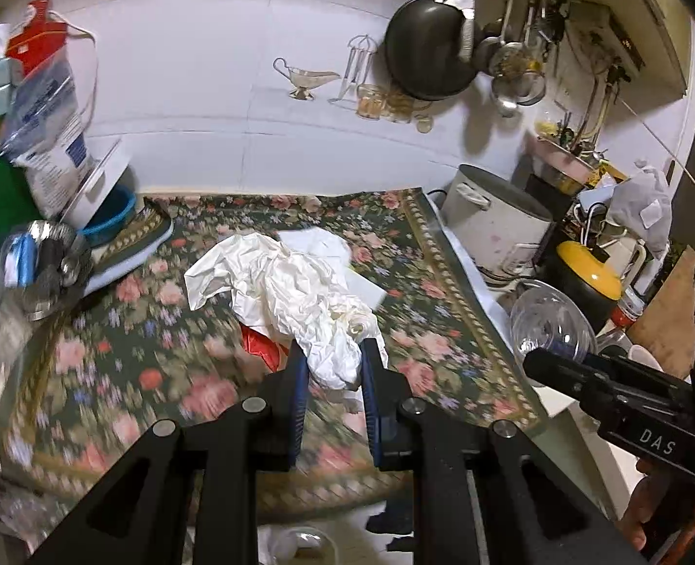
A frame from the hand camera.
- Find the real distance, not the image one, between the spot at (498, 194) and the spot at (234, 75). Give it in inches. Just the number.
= 21.7
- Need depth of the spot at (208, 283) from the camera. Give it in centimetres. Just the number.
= 12.9
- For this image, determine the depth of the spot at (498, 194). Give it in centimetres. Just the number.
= 52.3
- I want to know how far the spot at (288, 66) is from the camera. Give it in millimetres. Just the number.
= 435
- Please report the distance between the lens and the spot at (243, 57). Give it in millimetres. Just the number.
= 397
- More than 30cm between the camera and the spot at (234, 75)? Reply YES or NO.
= YES
